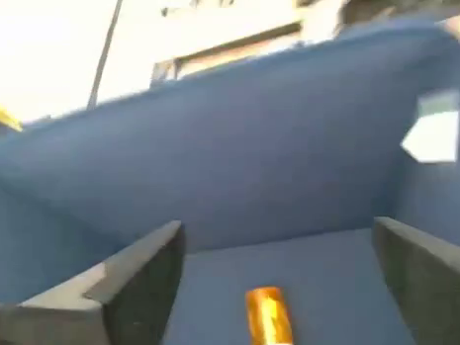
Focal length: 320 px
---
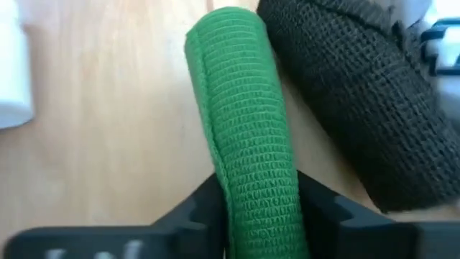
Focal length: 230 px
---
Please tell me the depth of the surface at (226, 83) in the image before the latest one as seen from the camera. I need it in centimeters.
Approx. 20.3 cm
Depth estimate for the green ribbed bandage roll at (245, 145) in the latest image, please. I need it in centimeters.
Approx. 8.1 cm
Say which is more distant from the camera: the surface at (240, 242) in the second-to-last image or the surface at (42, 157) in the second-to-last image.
The surface at (240, 242) in the second-to-last image
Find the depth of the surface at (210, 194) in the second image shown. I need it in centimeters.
Approx. 7.5 cm
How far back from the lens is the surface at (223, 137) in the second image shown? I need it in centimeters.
Approx. 8.4 cm
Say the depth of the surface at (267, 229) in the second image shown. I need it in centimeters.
Approx. 7.5 cm
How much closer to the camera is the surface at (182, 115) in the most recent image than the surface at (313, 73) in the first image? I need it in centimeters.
7.8 cm
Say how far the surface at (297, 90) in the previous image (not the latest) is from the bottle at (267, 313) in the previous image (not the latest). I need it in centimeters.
Approx. 23.2 cm
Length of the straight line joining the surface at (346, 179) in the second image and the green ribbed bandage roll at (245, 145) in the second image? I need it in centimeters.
Approx. 5.4 cm
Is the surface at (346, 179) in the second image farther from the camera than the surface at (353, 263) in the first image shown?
No
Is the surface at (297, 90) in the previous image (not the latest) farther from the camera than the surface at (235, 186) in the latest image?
Yes
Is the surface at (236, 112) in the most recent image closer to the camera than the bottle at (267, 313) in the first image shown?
Yes
